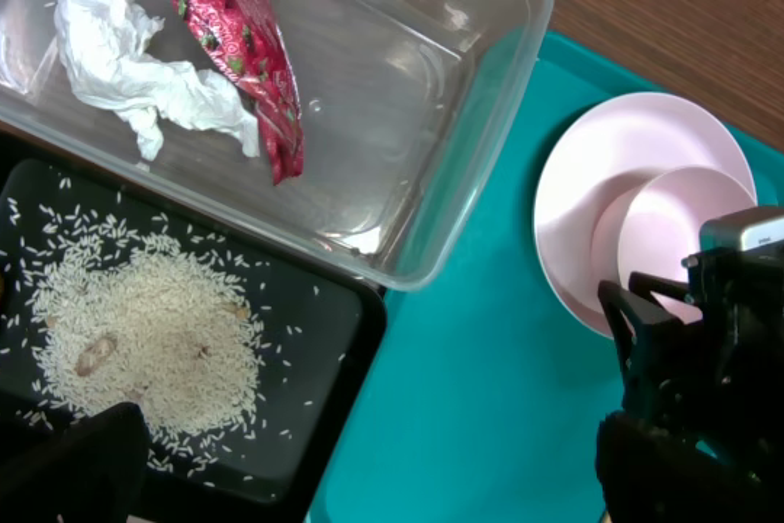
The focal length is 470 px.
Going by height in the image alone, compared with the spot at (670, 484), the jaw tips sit higher.
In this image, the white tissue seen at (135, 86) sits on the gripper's left.
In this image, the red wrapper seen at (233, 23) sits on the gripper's left.
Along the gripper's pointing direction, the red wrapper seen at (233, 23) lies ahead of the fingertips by 24.5 cm.
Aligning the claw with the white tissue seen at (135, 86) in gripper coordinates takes 13.9 cm left and 4.5 cm up.
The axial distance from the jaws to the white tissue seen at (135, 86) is 21.6 cm.
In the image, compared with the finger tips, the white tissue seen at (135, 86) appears higher.
